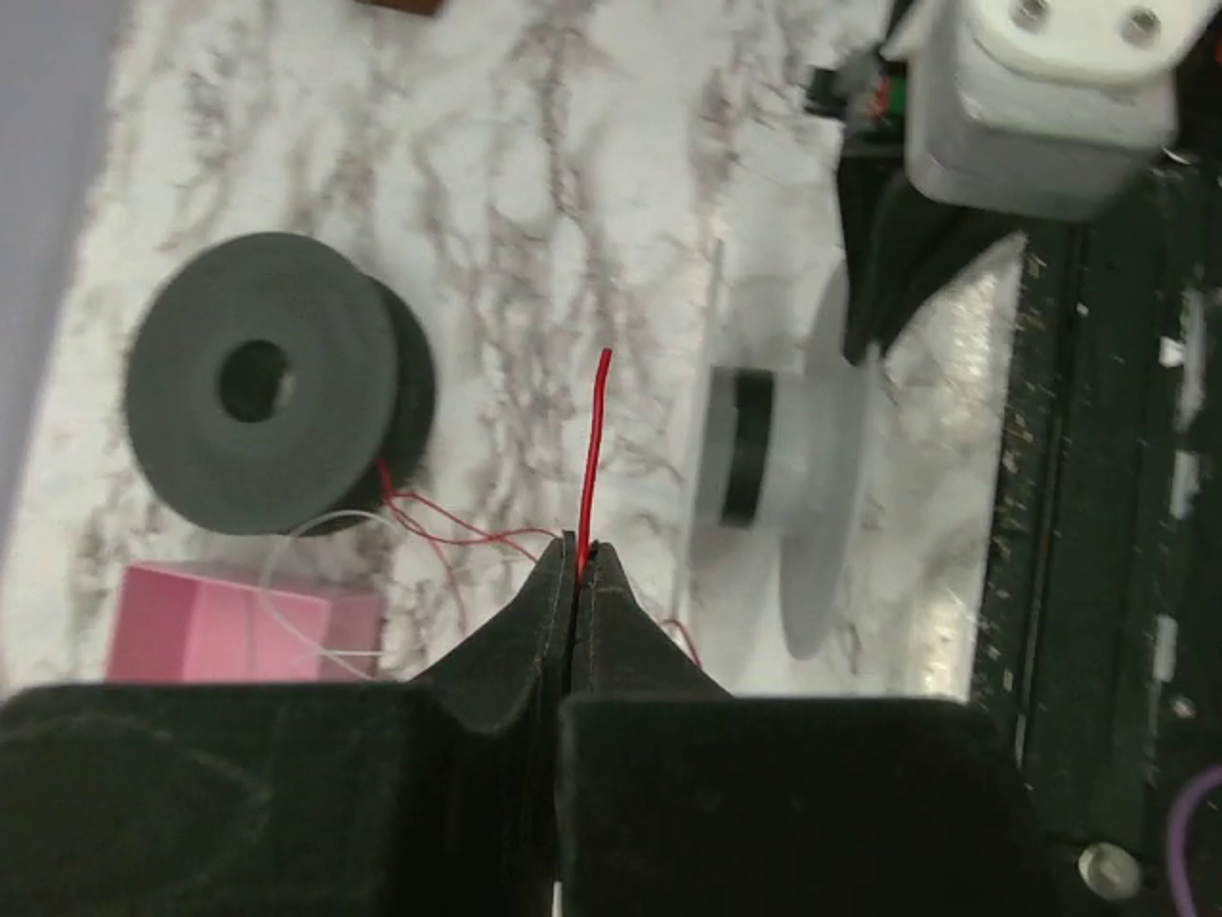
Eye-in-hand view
Measure the straight-line distance from the black spool at (281, 371) to the pink box at (193, 621). Approx. 0.193 m
I need the width of the black spool at (281, 371). Approx. 0.204 m
What's the camera depth reading for the black spool at (281, 371)? Approx. 0.529 m
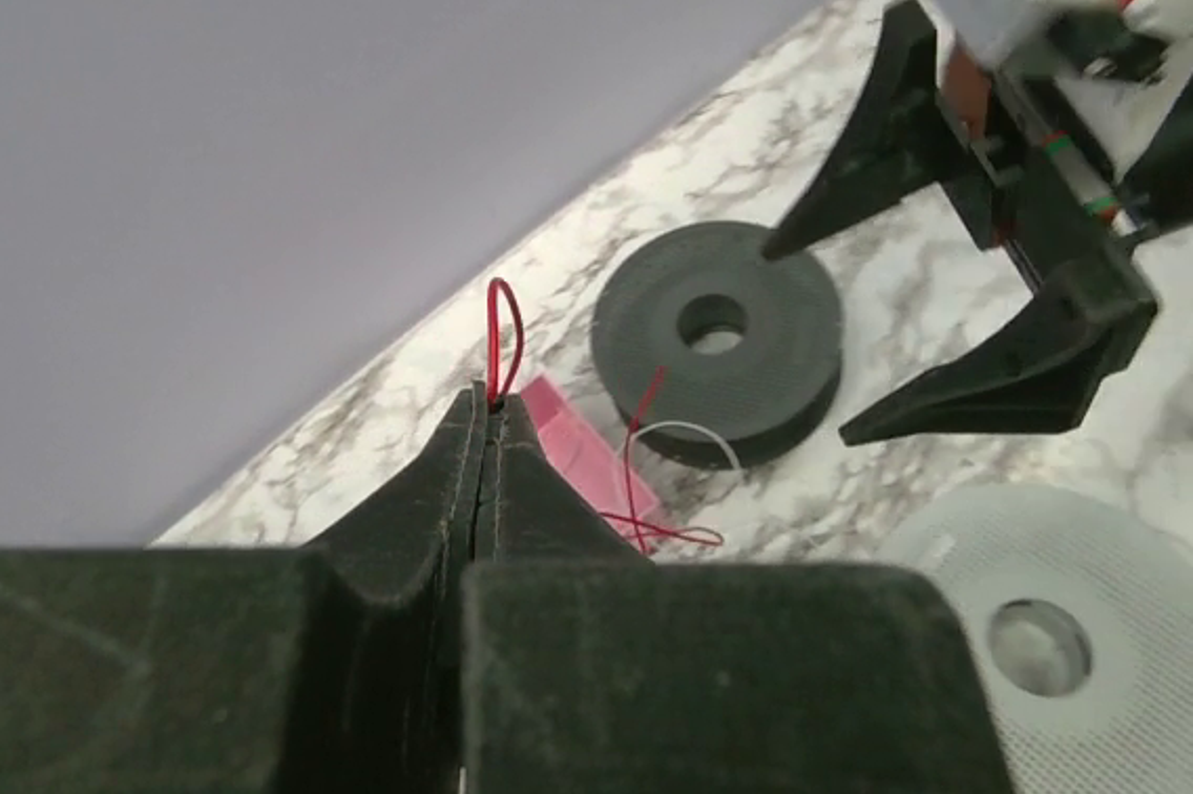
Measure the straight-line distance from the dark grey perforated spool at (761, 391) to the pink box at (578, 454). Approx. 0.169 m
I need the width of the dark grey perforated spool at (761, 391). Approx. 0.202 m
What's the camera depth reading for the pink box at (578, 454)? Approx. 0.702 m
